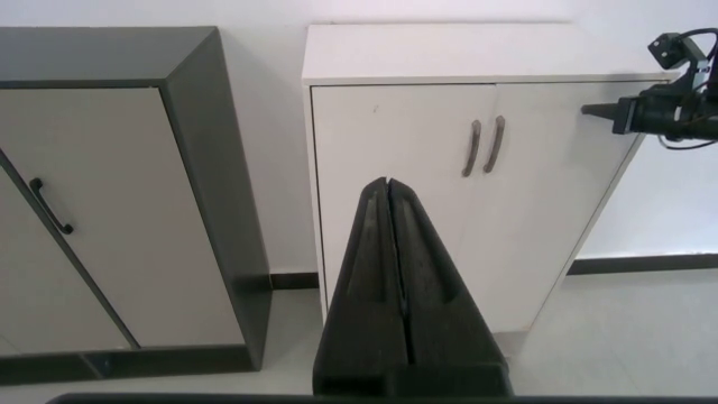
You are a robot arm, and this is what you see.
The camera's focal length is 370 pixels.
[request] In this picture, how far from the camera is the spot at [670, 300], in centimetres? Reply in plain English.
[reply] The camera is separated from the spot at [670, 300] by 108.3 centimetres.
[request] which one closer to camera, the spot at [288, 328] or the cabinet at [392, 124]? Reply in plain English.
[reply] Comparing the spot at [288, 328] and the cabinet at [392, 124], the smaller distance from the camera belongs to the cabinet at [392, 124].
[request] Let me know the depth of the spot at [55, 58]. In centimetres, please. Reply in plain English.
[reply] The range from the camera to the spot at [55, 58] is 50.4 centimetres.
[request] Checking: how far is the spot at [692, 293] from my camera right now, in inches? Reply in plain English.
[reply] From the viewpoint of this photo, the spot at [692, 293] is 43.4 inches away.
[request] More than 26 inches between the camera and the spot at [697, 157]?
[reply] Yes
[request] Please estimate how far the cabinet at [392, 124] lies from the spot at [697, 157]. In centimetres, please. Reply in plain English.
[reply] Straight-line distance, the cabinet at [392, 124] to the spot at [697, 157]: 88.8 centimetres.
